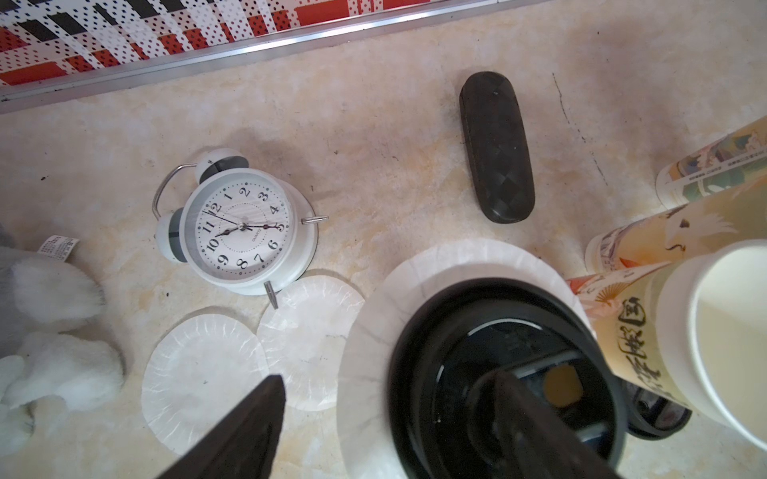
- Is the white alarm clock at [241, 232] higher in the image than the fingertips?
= yes
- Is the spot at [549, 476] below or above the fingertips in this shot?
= below
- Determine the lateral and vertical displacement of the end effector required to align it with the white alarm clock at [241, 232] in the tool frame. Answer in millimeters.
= left: 135; down: 21
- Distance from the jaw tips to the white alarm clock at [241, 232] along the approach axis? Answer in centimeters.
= 16.1
